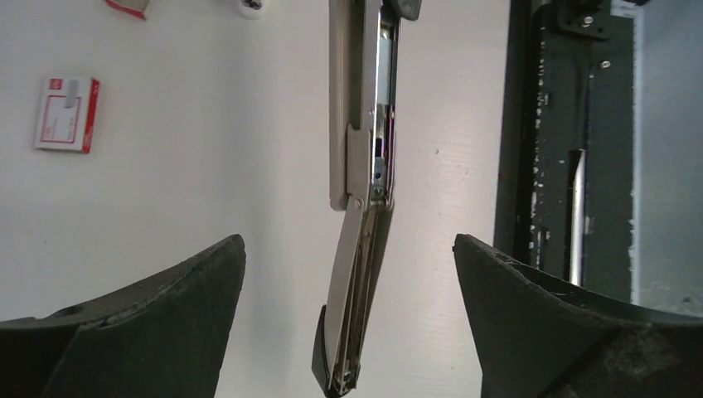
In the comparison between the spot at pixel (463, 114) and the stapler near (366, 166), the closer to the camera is the stapler near (366, 166).
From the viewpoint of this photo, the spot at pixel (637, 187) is 39.5 cm away.
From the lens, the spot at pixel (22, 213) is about 30.6 cm away.
